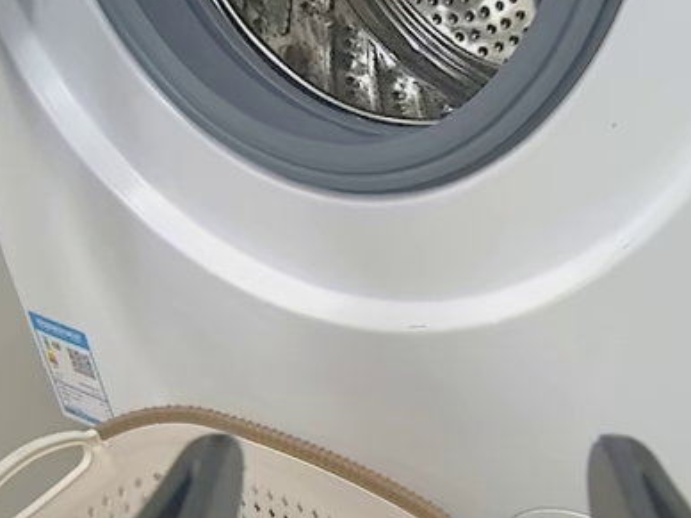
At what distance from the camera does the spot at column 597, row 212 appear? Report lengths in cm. ~40.1cm.
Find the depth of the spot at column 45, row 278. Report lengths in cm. ~65.4cm.
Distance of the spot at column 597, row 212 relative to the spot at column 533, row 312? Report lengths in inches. ~2.4in.
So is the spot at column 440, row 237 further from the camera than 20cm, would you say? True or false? True.
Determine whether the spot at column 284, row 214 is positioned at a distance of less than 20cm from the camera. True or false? False.
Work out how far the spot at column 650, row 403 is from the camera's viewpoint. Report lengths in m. ~0.416m.
